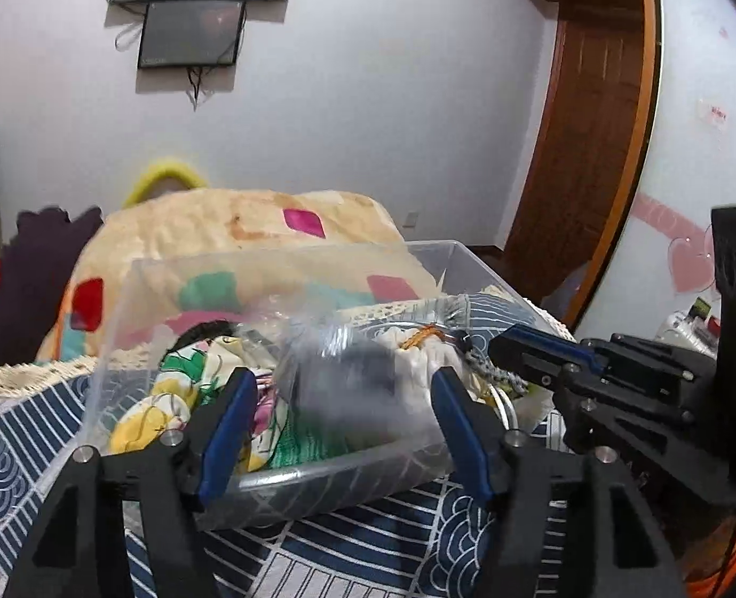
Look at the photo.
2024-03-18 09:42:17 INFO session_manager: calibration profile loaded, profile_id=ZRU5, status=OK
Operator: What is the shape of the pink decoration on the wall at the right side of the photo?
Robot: A heart shape
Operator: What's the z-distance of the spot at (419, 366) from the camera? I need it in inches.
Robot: 5.6
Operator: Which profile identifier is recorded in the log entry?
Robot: The profile identifier recorded in the log entry is ZRU5.
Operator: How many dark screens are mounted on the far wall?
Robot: There is one dark screen mounted on the far wall.
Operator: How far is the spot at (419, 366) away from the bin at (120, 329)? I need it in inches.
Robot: 6.0
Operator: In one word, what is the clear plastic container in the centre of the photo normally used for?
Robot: Storage
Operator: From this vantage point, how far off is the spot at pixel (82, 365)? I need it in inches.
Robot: 7.3
